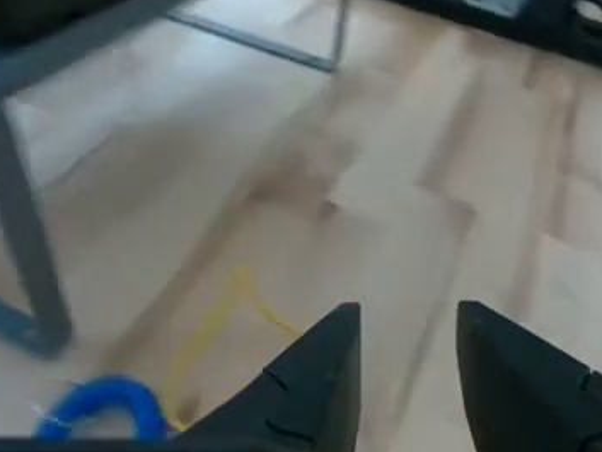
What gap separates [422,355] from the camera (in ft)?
0.868

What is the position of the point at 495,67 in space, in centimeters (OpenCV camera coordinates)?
(18.0, -14.6, 49.2)

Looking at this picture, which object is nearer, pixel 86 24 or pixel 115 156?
pixel 86 24

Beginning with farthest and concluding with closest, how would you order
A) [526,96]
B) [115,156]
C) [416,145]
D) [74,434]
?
[526,96], [416,145], [115,156], [74,434]

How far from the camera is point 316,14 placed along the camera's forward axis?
0.528 m

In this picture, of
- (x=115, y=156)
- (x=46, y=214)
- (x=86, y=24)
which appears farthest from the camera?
(x=115, y=156)

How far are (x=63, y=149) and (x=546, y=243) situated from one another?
11.91 inches

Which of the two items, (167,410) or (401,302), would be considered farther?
(401,302)

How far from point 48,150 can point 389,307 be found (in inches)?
8.96

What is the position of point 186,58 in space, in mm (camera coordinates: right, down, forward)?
(-88, -132, 447)

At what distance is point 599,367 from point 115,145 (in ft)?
1.015

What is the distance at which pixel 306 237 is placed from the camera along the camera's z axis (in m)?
0.317

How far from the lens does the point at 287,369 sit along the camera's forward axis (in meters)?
0.075

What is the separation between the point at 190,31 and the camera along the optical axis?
48.0 centimetres

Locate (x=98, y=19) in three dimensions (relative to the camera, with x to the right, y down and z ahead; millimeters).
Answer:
(-66, -68, 190)

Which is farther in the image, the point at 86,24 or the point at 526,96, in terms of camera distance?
the point at 526,96

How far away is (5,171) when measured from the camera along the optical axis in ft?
0.604

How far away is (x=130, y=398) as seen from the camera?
0.762 ft

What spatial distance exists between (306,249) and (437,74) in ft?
0.806

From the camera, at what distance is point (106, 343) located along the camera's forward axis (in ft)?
0.850

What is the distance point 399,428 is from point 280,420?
19.3 cm

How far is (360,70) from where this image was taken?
0.463 m

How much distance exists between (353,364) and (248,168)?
0.935 feet
